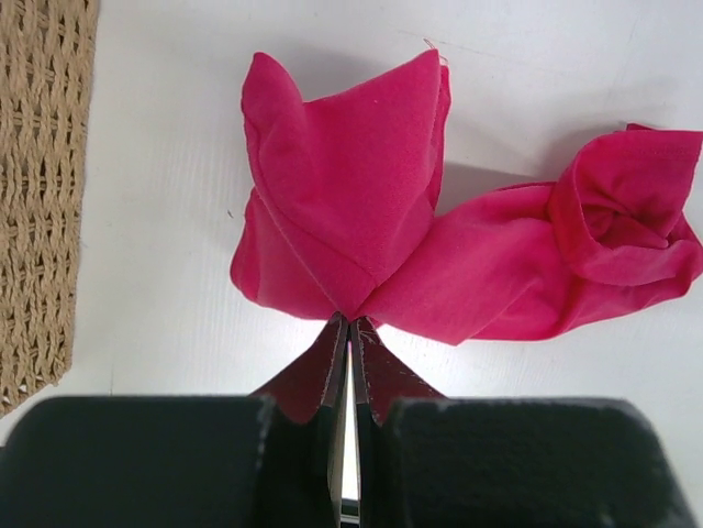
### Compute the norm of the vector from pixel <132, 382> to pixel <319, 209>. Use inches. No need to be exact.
Roughly 12 in

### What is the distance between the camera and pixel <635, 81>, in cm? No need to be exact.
Roughly 36 cm

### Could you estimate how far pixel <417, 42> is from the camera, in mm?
Roughly 345 mm

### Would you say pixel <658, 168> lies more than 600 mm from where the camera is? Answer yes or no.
No

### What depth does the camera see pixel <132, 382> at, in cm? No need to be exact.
Roughly 40 cm

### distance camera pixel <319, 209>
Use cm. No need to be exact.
Roughly 20 cm

